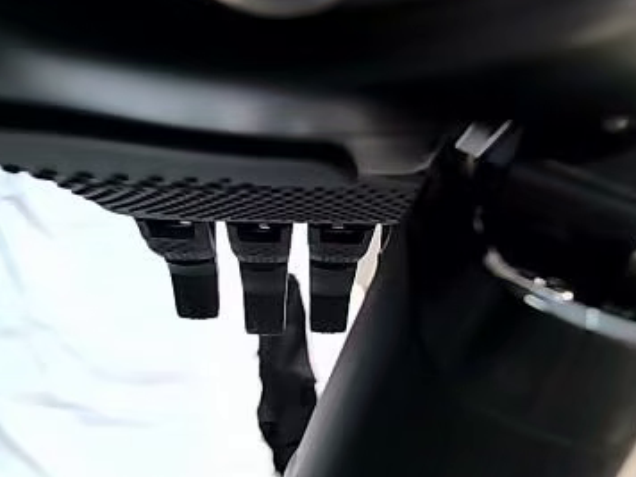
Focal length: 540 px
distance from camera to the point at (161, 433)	53.9 cm
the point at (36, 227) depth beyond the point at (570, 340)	55.0 cm
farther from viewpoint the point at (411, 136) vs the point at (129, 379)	the point at (129, 379)
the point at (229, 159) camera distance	6.8 cm
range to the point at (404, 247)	6.3 cm
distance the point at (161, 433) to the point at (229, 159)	53.8 cm
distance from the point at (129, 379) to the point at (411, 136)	56.1 cm
